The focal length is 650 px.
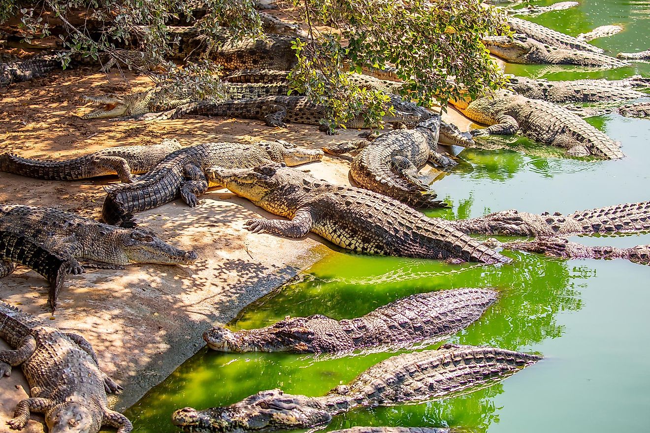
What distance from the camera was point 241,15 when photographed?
25.2ft

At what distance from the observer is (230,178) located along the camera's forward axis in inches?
310

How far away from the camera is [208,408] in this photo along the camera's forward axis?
15.2 feet

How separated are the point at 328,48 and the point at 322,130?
3.29 metres

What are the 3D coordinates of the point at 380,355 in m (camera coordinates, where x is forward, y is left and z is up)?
(5.40, -0.46, -1.14)

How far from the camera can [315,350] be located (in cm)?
537

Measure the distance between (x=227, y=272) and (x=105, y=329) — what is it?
4.79 feet

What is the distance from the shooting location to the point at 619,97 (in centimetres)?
1309

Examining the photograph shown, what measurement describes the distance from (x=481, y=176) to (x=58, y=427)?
7014 mm

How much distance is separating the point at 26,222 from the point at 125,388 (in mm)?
2166

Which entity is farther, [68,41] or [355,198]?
[68,41]

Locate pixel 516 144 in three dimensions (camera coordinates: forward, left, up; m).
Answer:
(11.00, -3.22, 1.21)

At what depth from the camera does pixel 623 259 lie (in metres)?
7.04

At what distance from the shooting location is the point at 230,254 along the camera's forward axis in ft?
21.6

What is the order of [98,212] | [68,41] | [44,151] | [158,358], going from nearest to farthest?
1. [158,358]
2. [98,212]
3. [44,151]
4. [68,41]

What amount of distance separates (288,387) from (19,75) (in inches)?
365

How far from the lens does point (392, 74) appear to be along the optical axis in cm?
1352

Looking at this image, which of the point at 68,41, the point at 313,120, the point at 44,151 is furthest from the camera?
the point at 68,41

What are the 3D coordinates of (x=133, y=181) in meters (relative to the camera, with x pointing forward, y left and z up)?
(7.46, 2.19, 0.40)

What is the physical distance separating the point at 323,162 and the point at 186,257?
3570mm

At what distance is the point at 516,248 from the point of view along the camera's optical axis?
7227 mm

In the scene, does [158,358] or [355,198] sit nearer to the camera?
[158,358]

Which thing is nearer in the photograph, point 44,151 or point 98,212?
point 98,212
